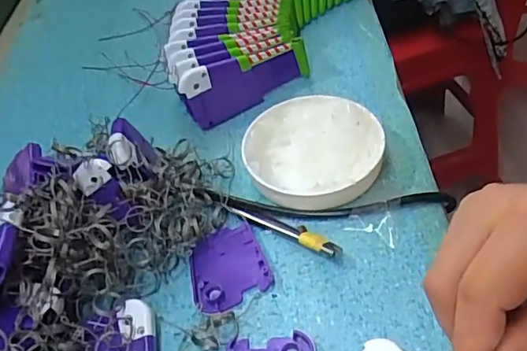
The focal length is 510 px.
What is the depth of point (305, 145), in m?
0.380
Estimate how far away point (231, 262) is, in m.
0.347
